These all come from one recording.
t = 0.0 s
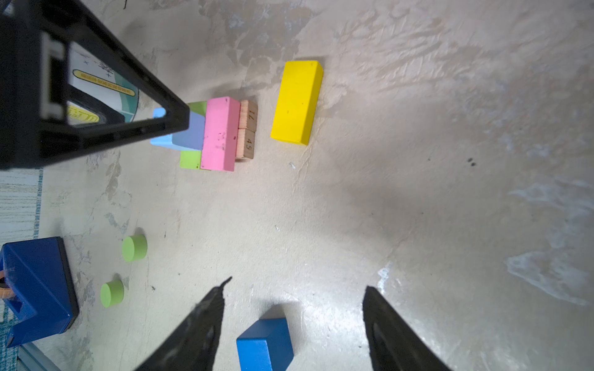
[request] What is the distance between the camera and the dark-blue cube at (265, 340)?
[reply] Approximately 152 millimeters.
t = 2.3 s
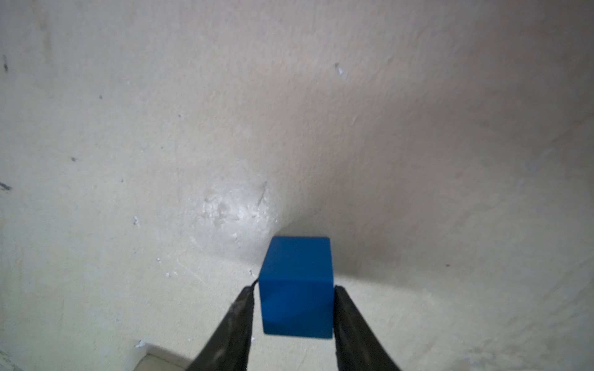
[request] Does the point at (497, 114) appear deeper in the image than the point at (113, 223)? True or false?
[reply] False.
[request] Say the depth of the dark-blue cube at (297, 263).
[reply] Approximately 90 millimeters.
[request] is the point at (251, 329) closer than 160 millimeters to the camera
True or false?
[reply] True.
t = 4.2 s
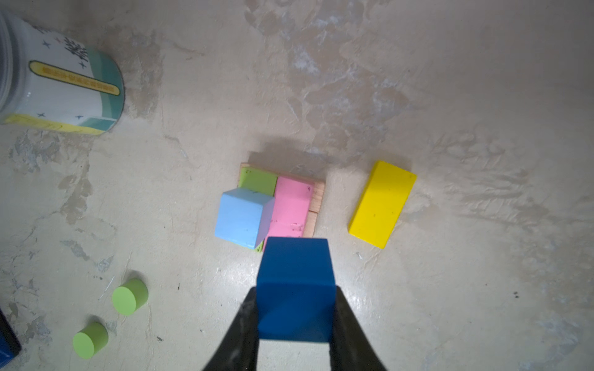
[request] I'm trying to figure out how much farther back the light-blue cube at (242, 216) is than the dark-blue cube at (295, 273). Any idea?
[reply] Approximately 54 millimeters.
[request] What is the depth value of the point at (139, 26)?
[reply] Approximately 204 millimeters.
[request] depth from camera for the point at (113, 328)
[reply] Approximately 244 millimeters.
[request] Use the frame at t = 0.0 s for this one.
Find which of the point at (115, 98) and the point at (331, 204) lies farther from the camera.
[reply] The point at (115, 98).
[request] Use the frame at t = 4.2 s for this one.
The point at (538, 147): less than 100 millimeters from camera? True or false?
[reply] False.
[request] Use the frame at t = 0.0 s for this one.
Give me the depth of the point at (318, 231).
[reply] Approximately 168 millimeters.
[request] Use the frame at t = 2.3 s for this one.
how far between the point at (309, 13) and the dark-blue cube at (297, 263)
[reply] Approximately 95 millimeters.
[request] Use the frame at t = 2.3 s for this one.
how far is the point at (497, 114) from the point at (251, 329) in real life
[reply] Approximately 131 millimeters.
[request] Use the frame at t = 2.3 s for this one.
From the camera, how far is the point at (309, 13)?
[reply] Approximately 82 millimeters.
